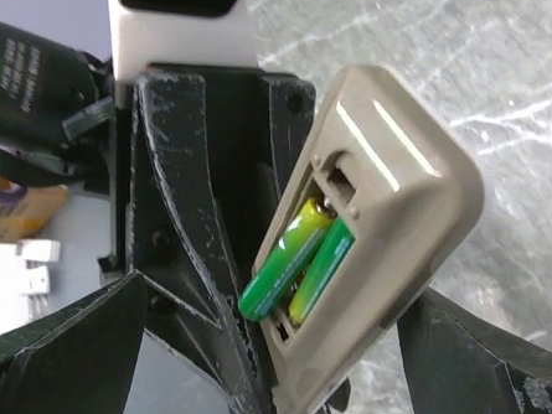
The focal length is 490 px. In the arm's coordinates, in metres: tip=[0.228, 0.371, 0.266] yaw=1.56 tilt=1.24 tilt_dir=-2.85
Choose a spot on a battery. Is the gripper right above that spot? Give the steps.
Battery: pixel (292, 254)
Spot straight below the gripper: (268, 286)
Error right in the picture: about 0.018 m
Error up in the picture: about 0.006 m
Picture right, in the arm's axes = (cos(yaw), sin(yaw)) = (cos(1.56), sin(1.56)) = (0.011, 1.000)
Picture up, in the arm's axes = (-sin(yaw), cos(yaw)) = (-1.000, 0.011)
Move = error right * picture right + error up * picture up = 0.018 * (0.011, 1.000) + 0.006 * (-1.000, 0.011) = (-0.006, 0.018) m
Target = tip + move = (0.228, 0.371) + (-0.006, 0.018) = (0.222, 0.389) m
Distance to move = sqrt((-0.006)^2 + 0.018^2) = 0.019 m
Lined up (within 0.02 m)? 0.019 < 0.02, so yes
